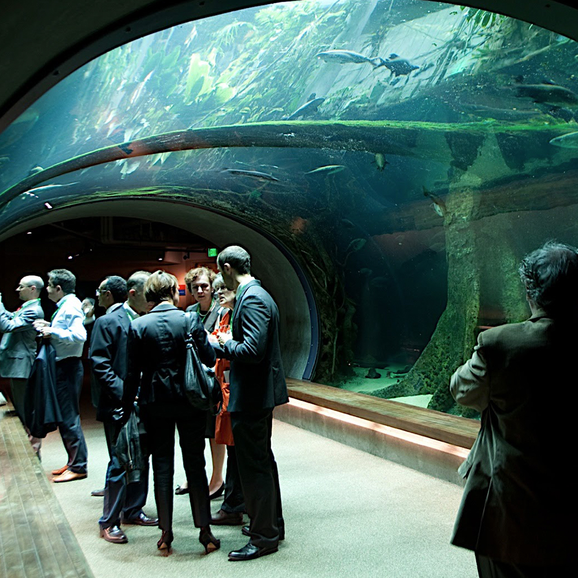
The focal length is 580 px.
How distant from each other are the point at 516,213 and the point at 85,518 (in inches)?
273

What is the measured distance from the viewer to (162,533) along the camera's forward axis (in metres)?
4.21

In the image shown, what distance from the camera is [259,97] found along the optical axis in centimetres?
658

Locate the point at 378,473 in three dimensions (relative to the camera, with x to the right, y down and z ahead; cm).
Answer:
(96, 197, 618)

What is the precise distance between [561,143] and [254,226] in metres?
6.39

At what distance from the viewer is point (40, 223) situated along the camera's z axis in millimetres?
11961

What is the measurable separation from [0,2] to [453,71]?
5.64 m

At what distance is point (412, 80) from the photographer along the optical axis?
672 cm

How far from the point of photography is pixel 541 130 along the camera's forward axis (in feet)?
22.5

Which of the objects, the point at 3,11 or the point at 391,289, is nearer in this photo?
the point at 3,11

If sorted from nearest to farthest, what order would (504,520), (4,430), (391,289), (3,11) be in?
(3,11)
(504,520)
(4,430)
(391,289)

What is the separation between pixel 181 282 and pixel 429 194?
10.0 meters

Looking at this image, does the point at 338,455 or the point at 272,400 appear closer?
the point at 272,400

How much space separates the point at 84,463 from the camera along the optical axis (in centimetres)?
594

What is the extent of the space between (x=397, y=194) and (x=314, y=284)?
9.71ft

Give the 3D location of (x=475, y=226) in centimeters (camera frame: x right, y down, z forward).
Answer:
(302, -101, 932)

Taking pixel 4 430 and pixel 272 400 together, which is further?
pixel 4 430

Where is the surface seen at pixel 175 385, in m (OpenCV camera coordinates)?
(-0.74, 0.63, 3.75)

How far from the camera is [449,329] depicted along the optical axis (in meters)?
10.4

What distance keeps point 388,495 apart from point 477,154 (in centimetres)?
493

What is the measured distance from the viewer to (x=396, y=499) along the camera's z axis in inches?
208

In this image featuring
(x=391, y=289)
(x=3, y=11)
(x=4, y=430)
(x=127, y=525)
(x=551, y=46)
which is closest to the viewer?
(x=3, y=11)

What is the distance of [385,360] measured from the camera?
38.7ft
